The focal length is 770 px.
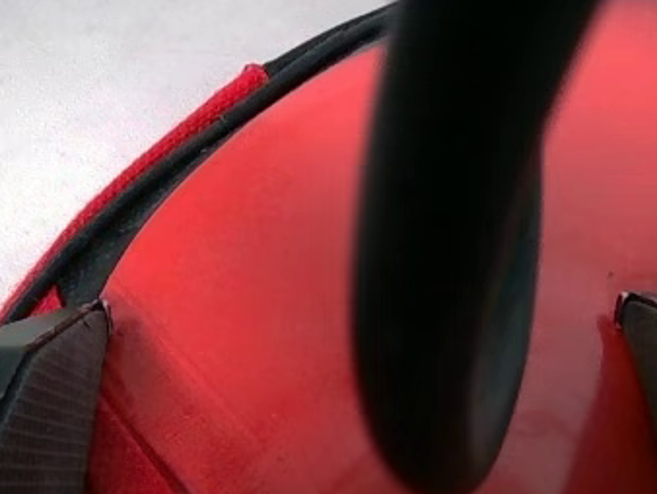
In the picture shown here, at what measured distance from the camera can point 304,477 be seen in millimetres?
91

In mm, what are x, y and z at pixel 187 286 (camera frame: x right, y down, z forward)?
(-19, 6, 105)

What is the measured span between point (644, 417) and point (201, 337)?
0.187 feet

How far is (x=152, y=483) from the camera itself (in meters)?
0.091

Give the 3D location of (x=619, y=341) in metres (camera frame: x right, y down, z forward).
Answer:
(0.038, 0.012, 0.101)

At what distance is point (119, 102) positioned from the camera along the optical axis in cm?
14.3

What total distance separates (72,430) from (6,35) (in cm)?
10.0

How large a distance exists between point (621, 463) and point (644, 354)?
13mm

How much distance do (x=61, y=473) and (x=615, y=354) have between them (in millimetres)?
69

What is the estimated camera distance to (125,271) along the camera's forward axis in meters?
0.106

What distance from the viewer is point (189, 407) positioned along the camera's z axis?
0.316 feet

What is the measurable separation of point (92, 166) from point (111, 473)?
6.2 cm

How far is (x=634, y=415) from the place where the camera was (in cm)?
9.6

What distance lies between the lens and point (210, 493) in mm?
90

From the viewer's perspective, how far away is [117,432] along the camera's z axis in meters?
0.095

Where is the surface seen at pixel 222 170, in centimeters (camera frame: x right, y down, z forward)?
(-1.6, -1.1, 11.3)

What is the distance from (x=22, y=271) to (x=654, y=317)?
0.094m

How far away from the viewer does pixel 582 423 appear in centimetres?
9.6
